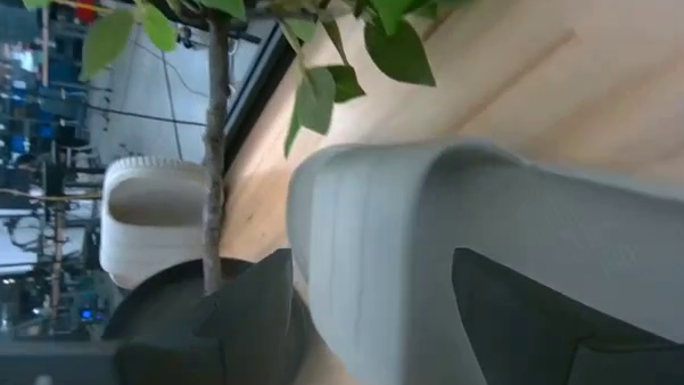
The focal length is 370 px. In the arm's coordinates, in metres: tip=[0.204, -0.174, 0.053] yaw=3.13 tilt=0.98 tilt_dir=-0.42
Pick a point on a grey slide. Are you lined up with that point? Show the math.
Grey slide: pixel (582, 245)
Where the gripper would land if lowered straight down: (393, 258)
Offset right in the image ≈ 0.028 m
Offset up in the image ≈ 0.002 m
Image right, in the arm's axes = (cos(yaw), sin(yaw)) = (cos(3.13), sin(3.13)) = (-1.000, 0.012)
Image up, in the arm's axes = (-sin(yaw), cos(yaw)) = (-0.012, -1.000)
Move = offset right × image right + offset up × image up = 0.028 × (-1.000, 0.012) + 0.002 × (-0.012, -1.000) = (-0.028, -0.002) m
Target = tip + move = (0.204, -0.174) + (-0.028, -0.002) = (0.176, -0.176) m
Length of the move = √((-0.028)² + (-0.002)²) = 0.028 m
Lined up (within 0.02 m)? 0.028 ≥ 0.02, so no
